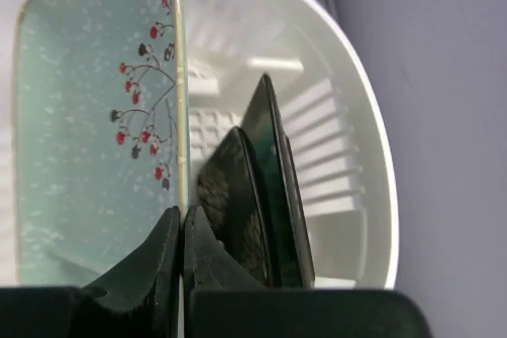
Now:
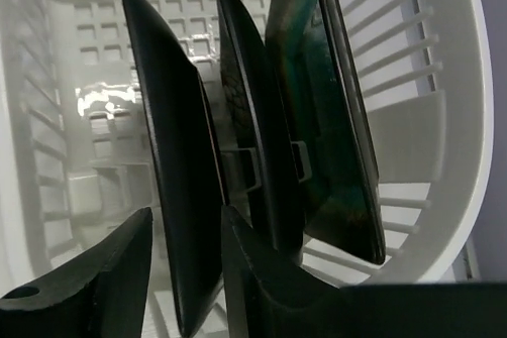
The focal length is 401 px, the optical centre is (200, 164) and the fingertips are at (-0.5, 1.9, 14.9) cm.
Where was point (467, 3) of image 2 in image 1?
[380, 148]
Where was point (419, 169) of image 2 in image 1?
[346, 269]
